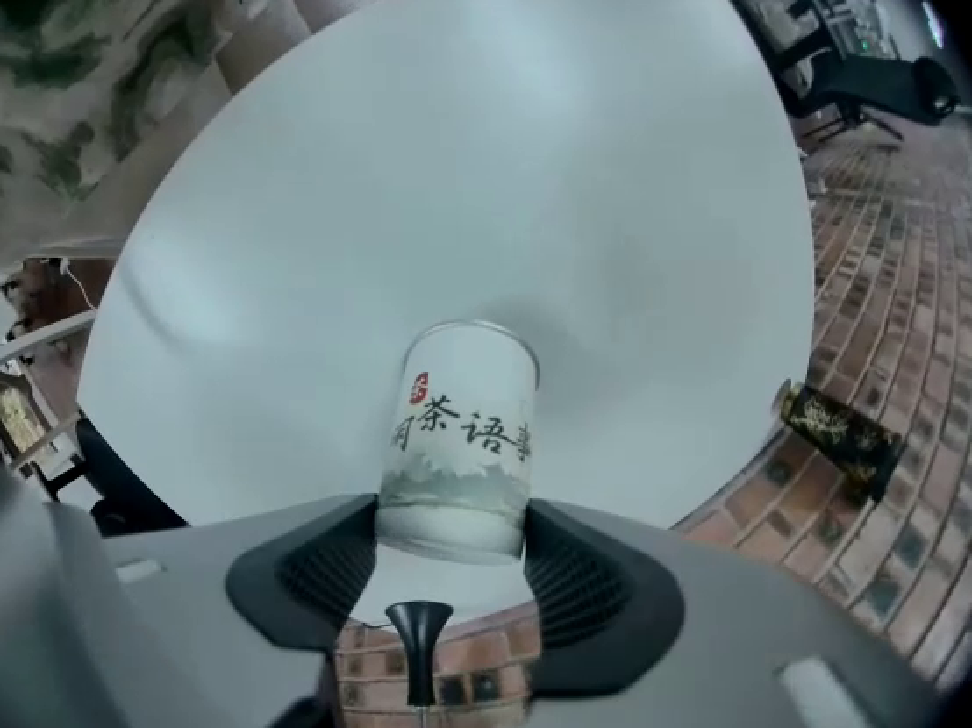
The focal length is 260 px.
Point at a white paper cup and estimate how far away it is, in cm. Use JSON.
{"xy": [453, 495], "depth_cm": 8.5}
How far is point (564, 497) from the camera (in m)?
0.217
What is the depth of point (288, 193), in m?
0.106
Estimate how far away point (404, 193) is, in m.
0.114
